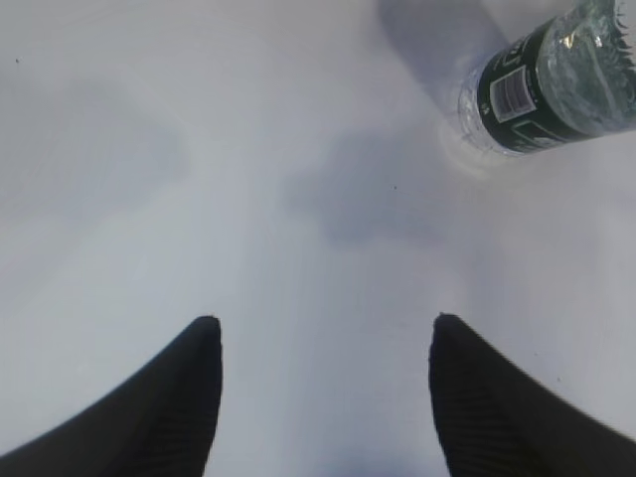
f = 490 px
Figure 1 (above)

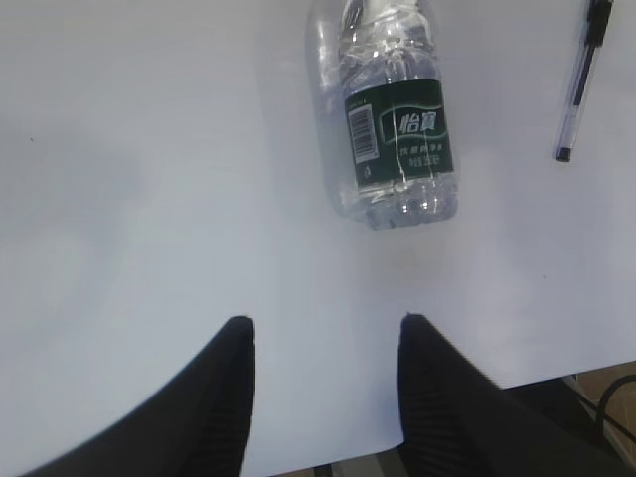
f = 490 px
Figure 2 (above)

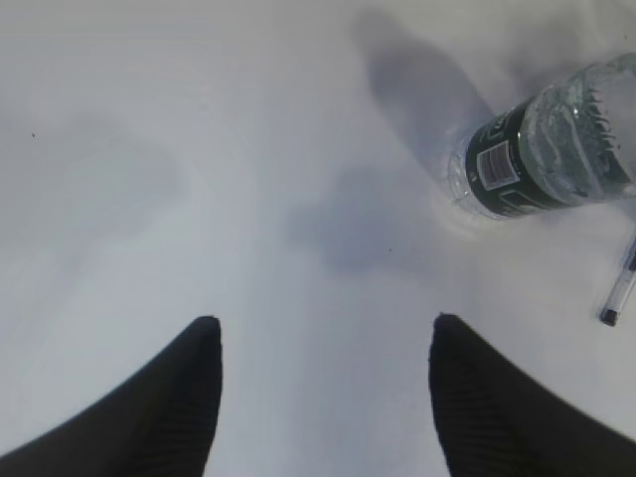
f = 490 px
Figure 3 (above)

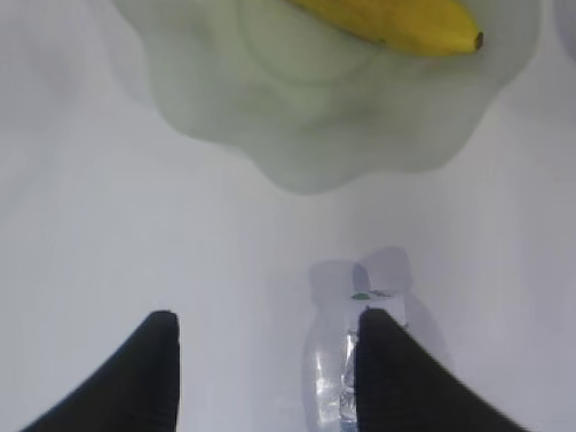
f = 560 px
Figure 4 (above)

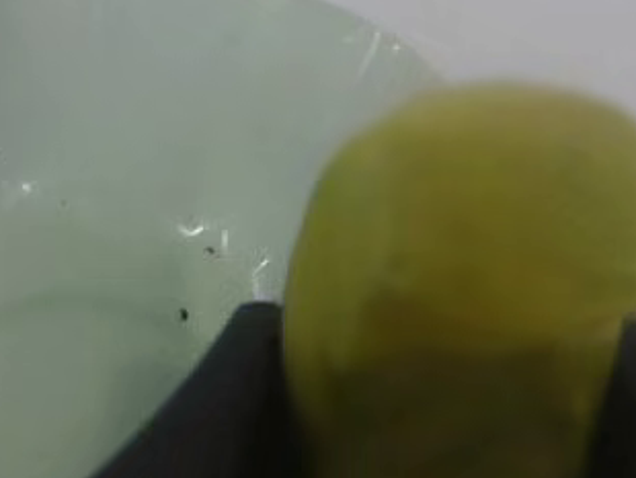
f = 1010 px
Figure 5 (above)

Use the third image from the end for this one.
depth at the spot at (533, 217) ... 31.1 cm
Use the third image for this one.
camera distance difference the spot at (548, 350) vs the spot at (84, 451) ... 23.9 cm
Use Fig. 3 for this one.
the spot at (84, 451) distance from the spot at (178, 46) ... 24.9 cm
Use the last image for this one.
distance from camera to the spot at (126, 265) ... 23.5 cm
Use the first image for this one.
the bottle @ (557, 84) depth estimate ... 20.0 cm
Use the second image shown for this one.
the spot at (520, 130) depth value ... 34.0 cm
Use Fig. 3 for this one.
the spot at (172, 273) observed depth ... 26.3 cm
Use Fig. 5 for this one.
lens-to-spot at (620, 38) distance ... 34.4 cm
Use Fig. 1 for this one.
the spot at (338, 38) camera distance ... 27.1 cm
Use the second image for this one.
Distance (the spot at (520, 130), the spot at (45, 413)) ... 36.8 cm
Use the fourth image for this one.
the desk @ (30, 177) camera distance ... 32.5 cm
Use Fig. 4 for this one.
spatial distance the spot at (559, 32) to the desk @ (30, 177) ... 32.8 cm
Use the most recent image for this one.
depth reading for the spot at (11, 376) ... 22.8 cm
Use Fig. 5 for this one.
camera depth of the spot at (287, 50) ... 22.5 cm
